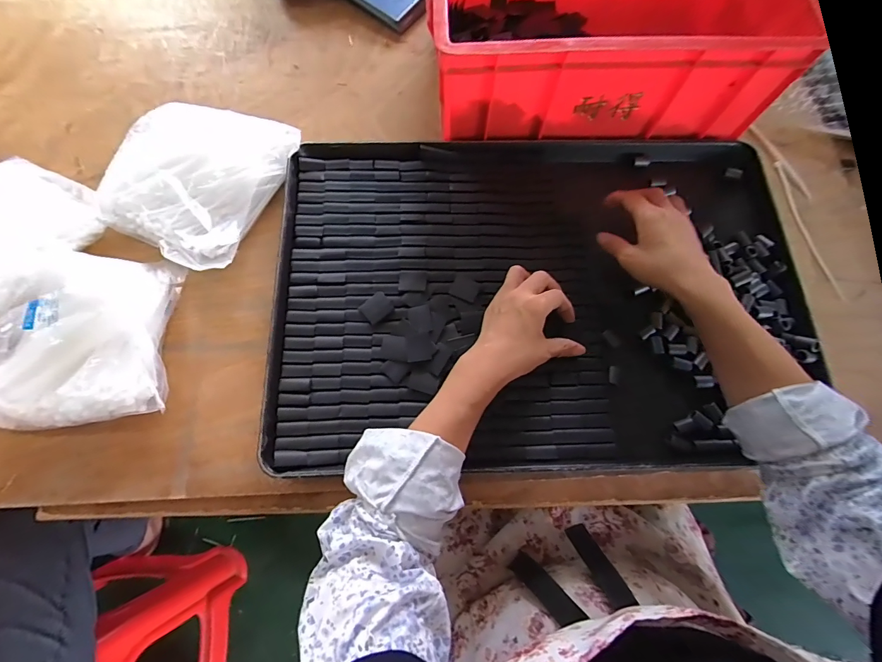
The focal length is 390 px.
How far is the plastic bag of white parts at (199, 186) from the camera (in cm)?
47.3
